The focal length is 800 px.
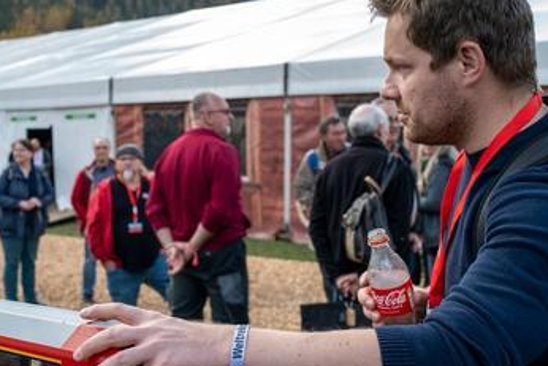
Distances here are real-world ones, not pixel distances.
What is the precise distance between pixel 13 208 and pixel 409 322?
294 inches

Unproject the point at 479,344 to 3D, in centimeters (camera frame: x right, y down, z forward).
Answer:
(33, 26, 136)

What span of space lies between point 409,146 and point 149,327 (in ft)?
34.9

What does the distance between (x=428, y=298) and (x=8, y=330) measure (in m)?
1.51

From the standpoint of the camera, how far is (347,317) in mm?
8045

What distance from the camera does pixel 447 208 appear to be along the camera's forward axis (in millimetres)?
2244

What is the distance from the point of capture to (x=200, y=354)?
4.76 feet

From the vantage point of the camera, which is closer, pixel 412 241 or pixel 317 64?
pixel 412 241

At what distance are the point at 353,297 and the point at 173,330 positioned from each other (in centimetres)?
440

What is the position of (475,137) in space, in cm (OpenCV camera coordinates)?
(44, -10, 181)

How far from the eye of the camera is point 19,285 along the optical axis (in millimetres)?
11021

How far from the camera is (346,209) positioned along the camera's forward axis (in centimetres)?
601

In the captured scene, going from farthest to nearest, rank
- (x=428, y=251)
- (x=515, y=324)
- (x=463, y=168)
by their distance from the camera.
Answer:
(x=428, y=251)
(x=463, y=168)
(x=515, y=324)

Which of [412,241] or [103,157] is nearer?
[412,241]

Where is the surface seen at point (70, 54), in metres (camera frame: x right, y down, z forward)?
(-5.79, -3.66, 22.35)

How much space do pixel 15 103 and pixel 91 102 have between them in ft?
9.47

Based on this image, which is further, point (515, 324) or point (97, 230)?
point (97, 230)

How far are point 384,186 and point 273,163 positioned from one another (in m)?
8.25

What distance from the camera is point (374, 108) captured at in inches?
241

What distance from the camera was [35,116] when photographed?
18.1 meters

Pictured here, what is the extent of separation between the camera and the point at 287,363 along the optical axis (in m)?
1.43

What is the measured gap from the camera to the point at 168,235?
630cm

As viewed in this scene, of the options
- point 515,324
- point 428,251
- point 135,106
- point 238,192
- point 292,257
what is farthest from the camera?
point 135,106
